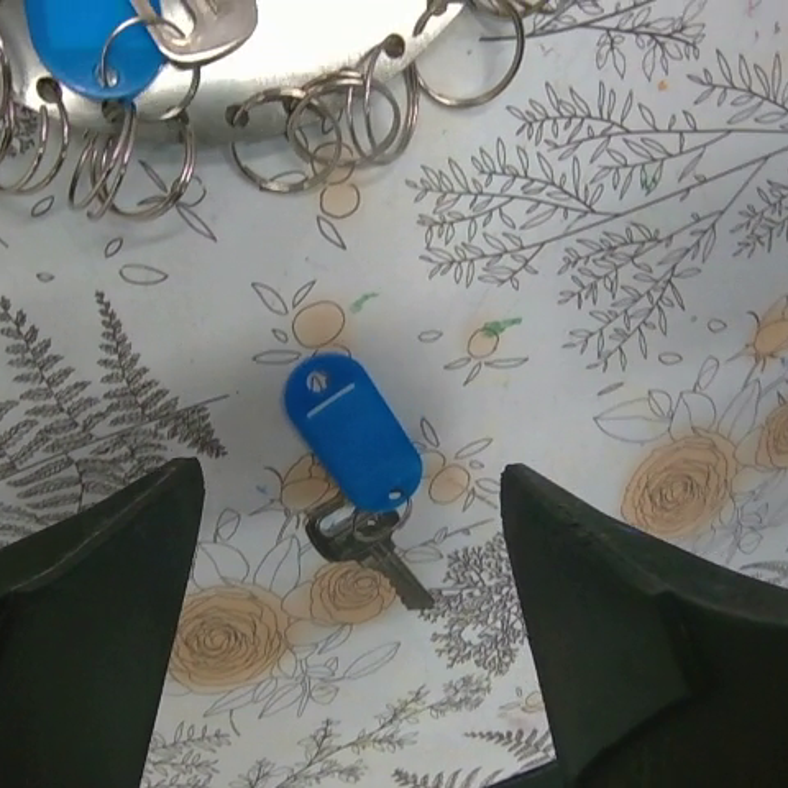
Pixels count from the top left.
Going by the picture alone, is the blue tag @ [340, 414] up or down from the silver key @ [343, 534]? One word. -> up
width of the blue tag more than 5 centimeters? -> no
